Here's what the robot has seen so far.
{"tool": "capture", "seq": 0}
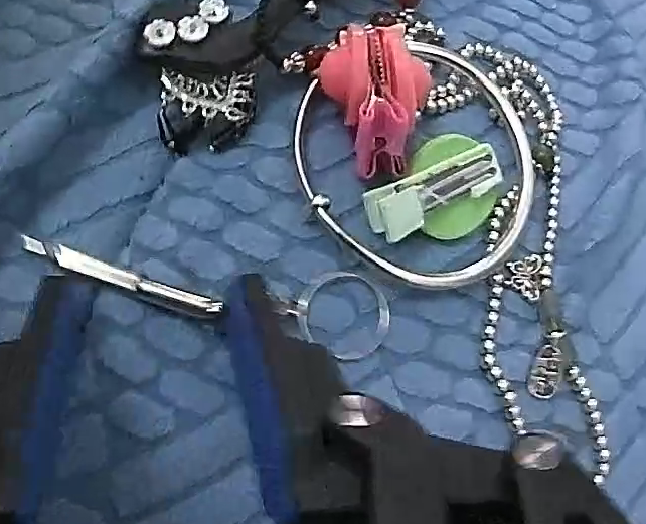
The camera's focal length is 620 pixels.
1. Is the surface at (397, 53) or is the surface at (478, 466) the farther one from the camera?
The surface at (397, 53)
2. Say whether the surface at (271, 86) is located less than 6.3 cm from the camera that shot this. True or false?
False
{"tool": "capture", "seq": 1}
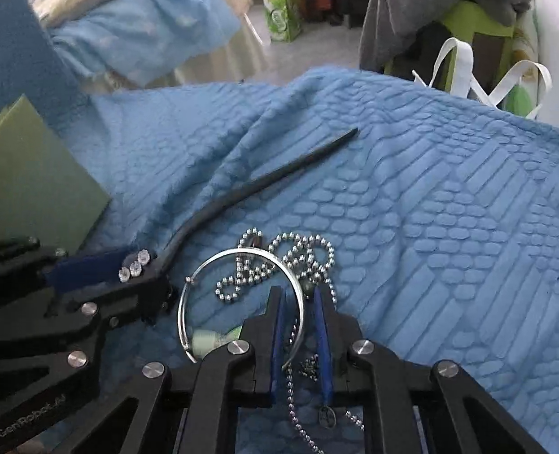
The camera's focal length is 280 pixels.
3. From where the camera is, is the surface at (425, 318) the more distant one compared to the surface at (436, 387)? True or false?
True
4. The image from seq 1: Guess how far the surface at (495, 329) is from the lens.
10 cm
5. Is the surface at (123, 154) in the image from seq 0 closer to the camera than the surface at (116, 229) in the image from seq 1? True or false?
True
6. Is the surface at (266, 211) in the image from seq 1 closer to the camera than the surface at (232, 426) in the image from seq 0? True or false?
False
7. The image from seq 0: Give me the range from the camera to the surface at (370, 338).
14 cm
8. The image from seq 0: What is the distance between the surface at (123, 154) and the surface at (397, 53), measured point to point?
7 cm
